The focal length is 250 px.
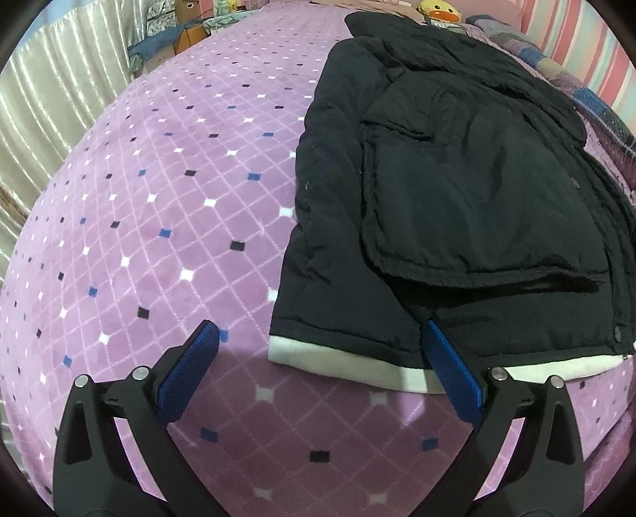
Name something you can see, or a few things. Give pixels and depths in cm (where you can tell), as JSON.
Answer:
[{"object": "white hem band", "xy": [358, 371]}, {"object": "purple bed cover", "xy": [159, 199], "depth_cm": 14.0}, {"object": "black padded jacket", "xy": [458, 190]}]

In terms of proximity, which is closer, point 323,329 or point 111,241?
point 323,329

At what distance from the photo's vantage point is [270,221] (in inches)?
5.45

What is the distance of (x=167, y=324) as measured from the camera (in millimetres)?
102

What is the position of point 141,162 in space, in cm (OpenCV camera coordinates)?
(-15.2, -7.9, 16.0)

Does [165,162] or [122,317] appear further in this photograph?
[165,162]

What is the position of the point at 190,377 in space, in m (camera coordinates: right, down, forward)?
(-0.049, 0.047, 0.076)

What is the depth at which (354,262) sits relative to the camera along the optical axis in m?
0.116

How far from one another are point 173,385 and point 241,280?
0.210ft

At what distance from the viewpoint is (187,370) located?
7.4 cm

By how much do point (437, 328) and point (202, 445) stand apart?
117 mm

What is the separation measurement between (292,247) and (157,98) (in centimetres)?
31.3

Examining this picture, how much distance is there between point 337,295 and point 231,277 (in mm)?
54

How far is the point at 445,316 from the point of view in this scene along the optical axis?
11.1 cm

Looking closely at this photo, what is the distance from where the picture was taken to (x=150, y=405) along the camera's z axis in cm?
5.0

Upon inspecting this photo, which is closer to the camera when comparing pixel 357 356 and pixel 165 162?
pixel 357 356

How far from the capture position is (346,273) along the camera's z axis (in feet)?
0.369

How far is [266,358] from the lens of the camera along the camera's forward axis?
99mm
